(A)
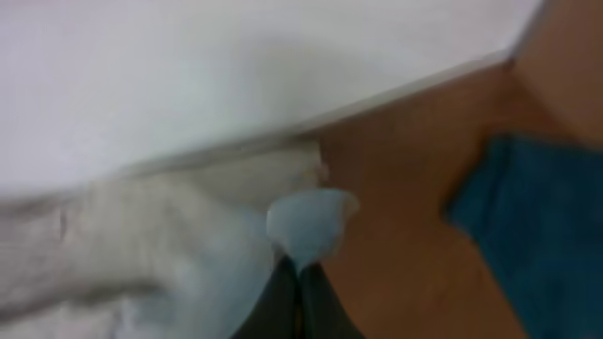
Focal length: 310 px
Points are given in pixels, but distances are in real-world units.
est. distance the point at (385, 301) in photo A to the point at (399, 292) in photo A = 0.026 metres.
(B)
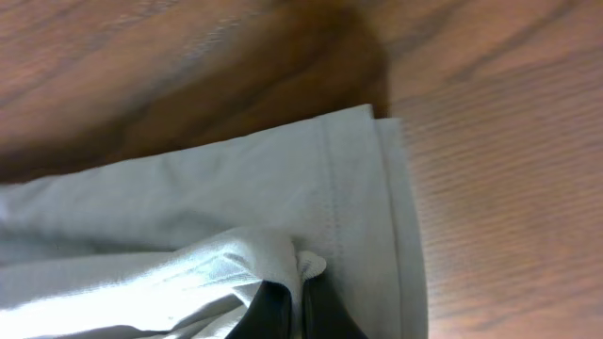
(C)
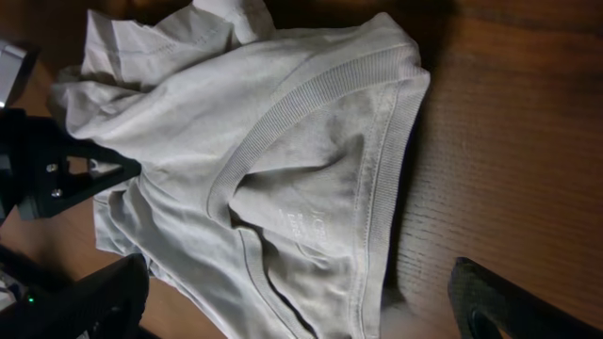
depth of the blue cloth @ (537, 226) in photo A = 0.415 metres.
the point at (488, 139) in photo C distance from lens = 0.151 metres.
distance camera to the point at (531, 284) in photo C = 0.169 metres.
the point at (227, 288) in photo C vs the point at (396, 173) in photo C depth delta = 0.074 metres.
